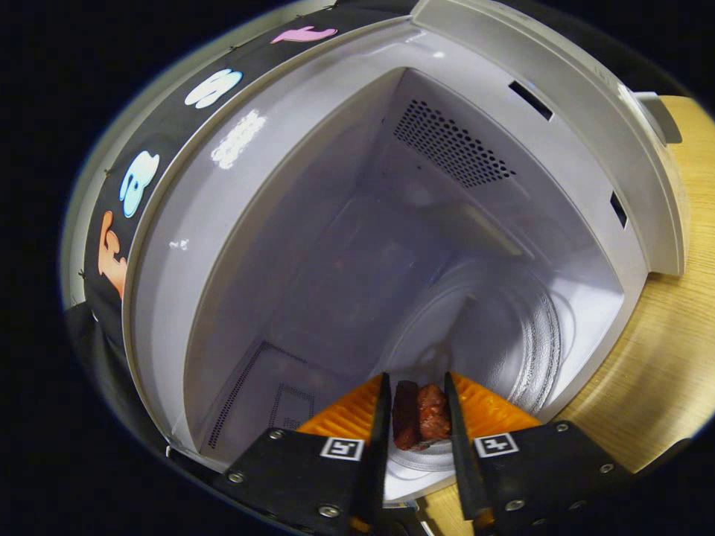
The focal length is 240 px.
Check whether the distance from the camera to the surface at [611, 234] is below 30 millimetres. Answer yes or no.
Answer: no
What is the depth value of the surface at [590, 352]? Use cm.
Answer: 8.2 centimetres
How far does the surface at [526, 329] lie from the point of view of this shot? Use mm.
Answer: 141 millimetres
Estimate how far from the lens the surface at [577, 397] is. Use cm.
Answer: 9.3 centimetres
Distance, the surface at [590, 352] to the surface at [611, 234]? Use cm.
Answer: 7.9 centimetres
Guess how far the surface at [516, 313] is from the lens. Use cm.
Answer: 15.8 centimetres
